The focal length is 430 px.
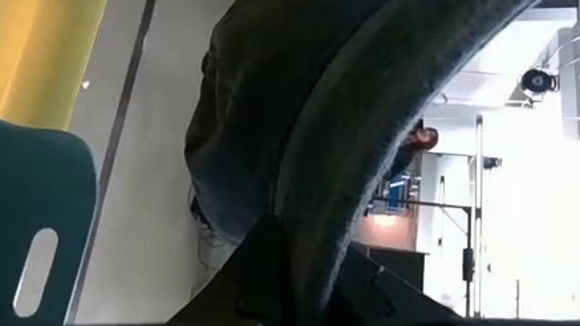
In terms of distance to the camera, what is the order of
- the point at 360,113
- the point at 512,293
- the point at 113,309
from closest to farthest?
the point at 360,113 < the point at 113,309 < the point at 512,293

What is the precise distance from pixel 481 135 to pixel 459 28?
5.16m

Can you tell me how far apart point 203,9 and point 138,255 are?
1.64 m

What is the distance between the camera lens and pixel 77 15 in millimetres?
369

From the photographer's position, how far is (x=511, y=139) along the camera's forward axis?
4788 millimetres

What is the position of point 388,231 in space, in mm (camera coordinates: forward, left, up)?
(4546, -998, -703)

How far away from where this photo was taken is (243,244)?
0.281 feet

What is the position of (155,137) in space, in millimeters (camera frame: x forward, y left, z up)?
(2308, 740, 143)

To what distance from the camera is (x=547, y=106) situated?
469.1 centimetres

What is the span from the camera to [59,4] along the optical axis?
0.37m

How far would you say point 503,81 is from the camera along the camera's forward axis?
5056mm

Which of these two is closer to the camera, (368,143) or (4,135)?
(368,143)

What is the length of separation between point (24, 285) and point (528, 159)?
5091mm

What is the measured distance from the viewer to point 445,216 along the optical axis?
4438 mm

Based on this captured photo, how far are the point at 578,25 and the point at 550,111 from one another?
99.3 centimetres

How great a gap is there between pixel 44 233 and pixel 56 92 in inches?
4.86

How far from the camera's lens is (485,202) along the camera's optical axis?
4662 mm

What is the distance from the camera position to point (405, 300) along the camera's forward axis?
0.215ft

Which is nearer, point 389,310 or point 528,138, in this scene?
point 389,310

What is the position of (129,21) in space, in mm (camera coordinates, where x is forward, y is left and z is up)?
(1979, 768, 675)

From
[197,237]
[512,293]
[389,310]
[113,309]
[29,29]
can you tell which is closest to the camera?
[389,310]

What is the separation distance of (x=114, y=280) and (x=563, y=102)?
460.7cm

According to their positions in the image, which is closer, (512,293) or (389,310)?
(389,310)
